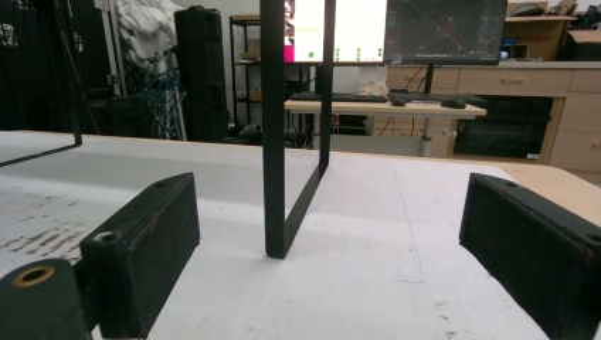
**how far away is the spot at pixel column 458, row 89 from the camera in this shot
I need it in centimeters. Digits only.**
214.6

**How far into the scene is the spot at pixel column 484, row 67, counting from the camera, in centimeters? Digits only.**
208.2

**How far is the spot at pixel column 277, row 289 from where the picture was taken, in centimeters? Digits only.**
16.4

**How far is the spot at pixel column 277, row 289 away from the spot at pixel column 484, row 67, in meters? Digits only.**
2.421

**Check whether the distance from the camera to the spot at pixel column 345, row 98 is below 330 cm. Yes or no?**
yes

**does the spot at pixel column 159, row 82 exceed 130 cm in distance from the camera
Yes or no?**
yes

